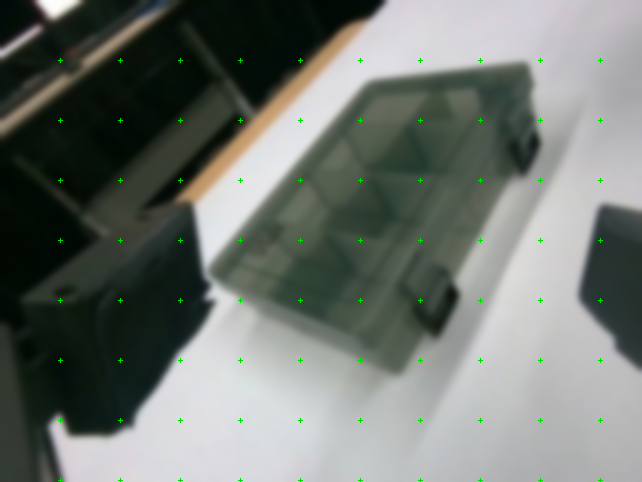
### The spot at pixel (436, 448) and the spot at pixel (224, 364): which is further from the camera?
The spot at pixel (224, 364)

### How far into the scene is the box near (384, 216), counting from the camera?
Around 28.2 cm

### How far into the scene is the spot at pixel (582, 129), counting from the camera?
Around 25.7 cm

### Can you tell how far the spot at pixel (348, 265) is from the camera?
Around 21.5 cm

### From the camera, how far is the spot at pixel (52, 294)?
Around 6.8 cm

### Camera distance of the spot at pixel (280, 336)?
Around 27.6 cm

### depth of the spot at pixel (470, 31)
Around 42.8 cm

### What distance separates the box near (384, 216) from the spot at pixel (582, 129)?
Around 13.5 cm

